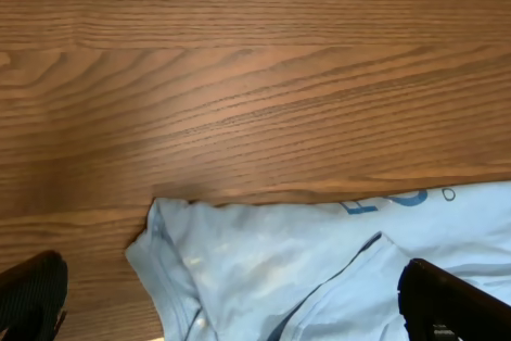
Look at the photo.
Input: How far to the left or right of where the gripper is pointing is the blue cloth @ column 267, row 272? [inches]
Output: I'd say 1.0 in right.
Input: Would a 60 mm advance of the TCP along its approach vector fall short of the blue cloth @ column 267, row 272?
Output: yes
